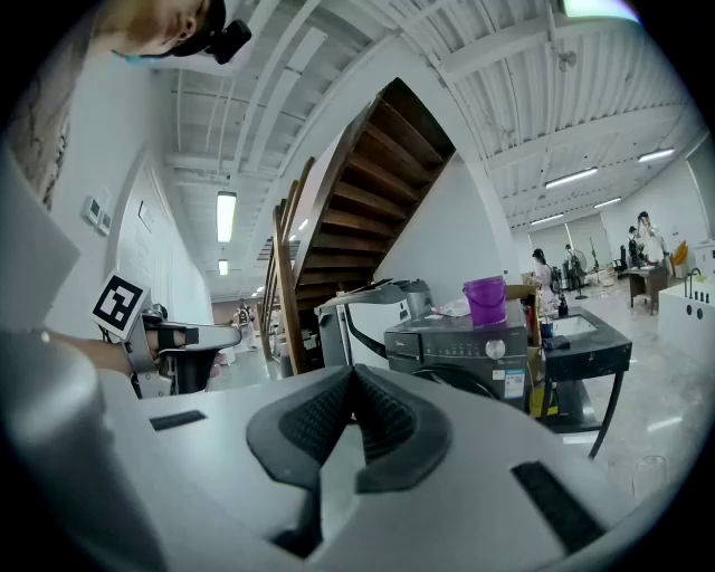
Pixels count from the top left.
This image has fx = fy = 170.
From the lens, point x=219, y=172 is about 120.2 cm away.
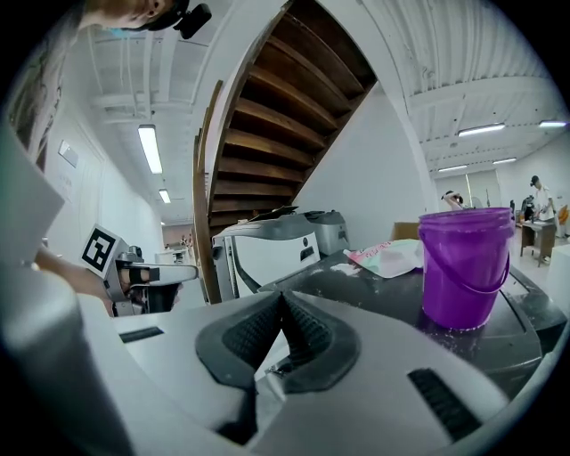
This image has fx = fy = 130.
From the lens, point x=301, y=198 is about 189.0 cm away.
